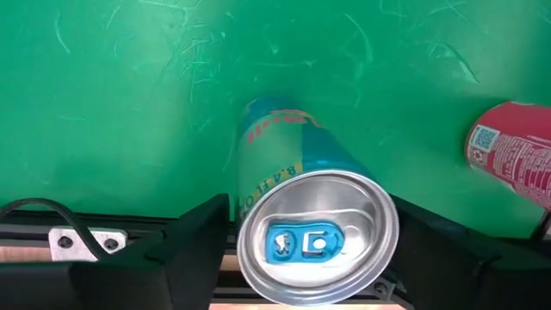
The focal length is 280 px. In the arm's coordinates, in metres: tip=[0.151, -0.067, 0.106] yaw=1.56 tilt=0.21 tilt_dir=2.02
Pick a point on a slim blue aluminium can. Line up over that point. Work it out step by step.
Slim blue aluminium can: pixel (301, 216)
Where the gripper would land: (304, 206)
Offset right in the picture ≈ -0.006 m
Offset up in the picture ≈ 0.005 m (as if seen from straight overhead; perspective puts the point's pixel below the landing spot)
Picture right, in the arm's axes = (cos(yaw), sin(yaw)) = (cos(1.56), sin(1.56)) = (0.011, 1.000)
Picture up, in the arm's axes = (-sin(yaw), cos(yaw)) = (-1.000, 0.011)
Move = offset right * picture right + offset up * picture up = -0.006 * (0.011, 1.000) + 0.005 * (-1.000, 0.011) = (-0.005, -0.006) m
Goal = tip + move = (0.151, -0.067) + (-0.005, -0.006) = (0.146, -0.073) m
Length of the move = sqrt((-0.005)^2 + (-0.006)^2) = 0.008 m
Lined up already (within 0.02 m)? 0.008 < 0.02, so yes
